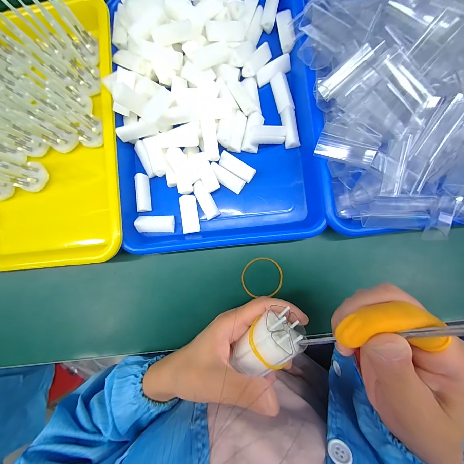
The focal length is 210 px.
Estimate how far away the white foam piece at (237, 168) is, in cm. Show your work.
Edge pixels: (220, 155), (253, 177)
Physical span ≈ 4.8 cm
Span in pixels = √((253 - 220)² + (177 - 155)²) = 40 px
Distance from the camera = focal length × physical span / span in pixels = 210 × 4.8 / 40 = 25.2 cm
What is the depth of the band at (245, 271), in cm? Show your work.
Edge pixels: (240, 277), (283, 277)
Physical span ≈ 5.3 cm
Span in pixels = 283 - 240 = 43 px
Distance from the camera = focal length × physical span / span in pixels = 210 × 5.3 / 43 = 25.9 cm
